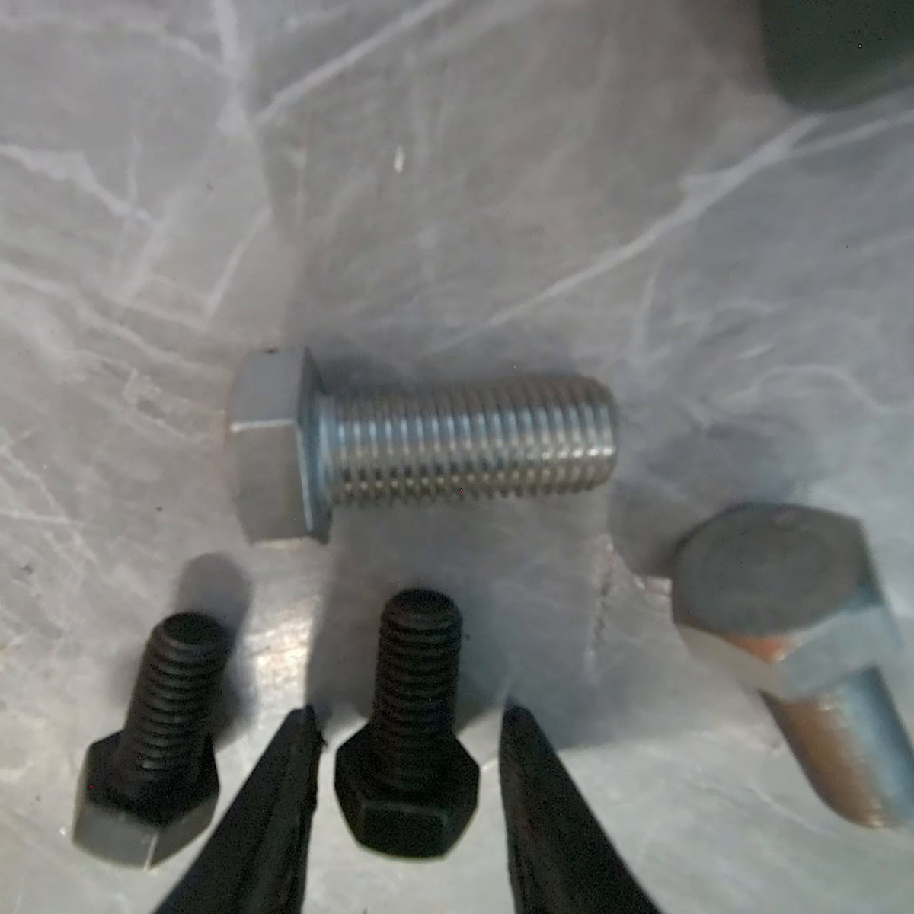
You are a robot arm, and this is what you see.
Q: When packing items in order from the camera's right side to its left side, would the gripper be packed before the matte black hex-head screw located at (146, 782)?
a: yes
b: no
A: a: yes
Q: Pushing a blind up over this picture from the bottom, which disappears first: the silver screw located at (522, 436) or the matte black hex-head screw located at (146, 782)?
a: the matte black hex-head screw
b: the silver screw
A: a: the matte black hex-head screw
Q: If the photo is cropped starting at the upper edge, would the silver screw located at (522, 436) be removed before the matte black hex-head screw located at (146, 782)?
a: yes
b: no
A: a: yes
Q: After a horizontal flip of the image, would the matte black hex-head screw located at (146, 782) sit on the left side of the silver screw located at (522, 436)?
a: yes
b: no
A: b: no
